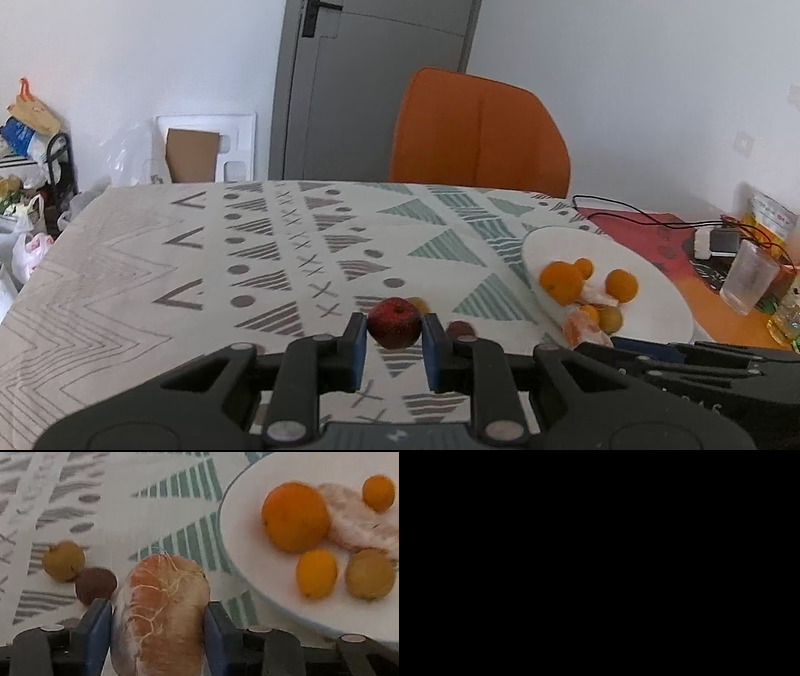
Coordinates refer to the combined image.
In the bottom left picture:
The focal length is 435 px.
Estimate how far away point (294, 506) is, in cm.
23.9
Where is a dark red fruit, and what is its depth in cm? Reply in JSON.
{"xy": [96, 584], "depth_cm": 24.7}
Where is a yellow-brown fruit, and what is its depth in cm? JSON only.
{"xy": [63, 561], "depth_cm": 27.3}
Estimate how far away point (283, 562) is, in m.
0.239
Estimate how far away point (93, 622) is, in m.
0.113
